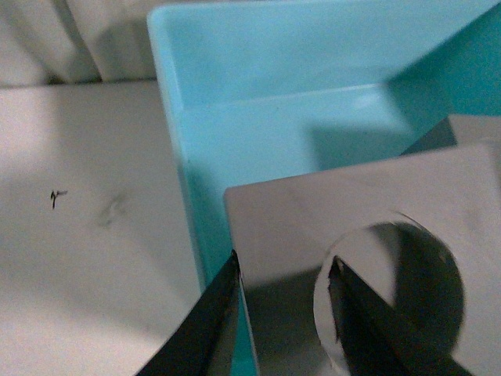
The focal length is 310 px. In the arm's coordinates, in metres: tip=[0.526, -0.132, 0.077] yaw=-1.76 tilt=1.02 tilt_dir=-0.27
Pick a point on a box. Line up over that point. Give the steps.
Box: at (291, 223)
Going straight down, the gripper lands at: (277, 258)
Error right in the picture ~ 0.002 m
Error up in the picture ~ 0.009 m
Picture right, in the arm's axes = (cos(yaw), sin(yaw)) = (cos(-1.76), sin(-1.76)) = (-0.188, -0.982)
Picture up, in the arm's axes = (-sin(yaw), cos(yaw)) = (0.982, -0.188)
Move = error right * picture right + error up * picture up = 0.002 * (-0.188, -0.982) + 0.009 * (0.982, -0.188) = (0.008, -0.004) m
Target = tip + move = (0.526, -0.132) + (0.008, -0.004) = (0.534, -0.136) m
Distance to move = sqrt(0.008**2 + (-0.004)**2) = 0.009 m
Lined up before the move (within 0.02 m)? 0.009 < 0.02, so yes
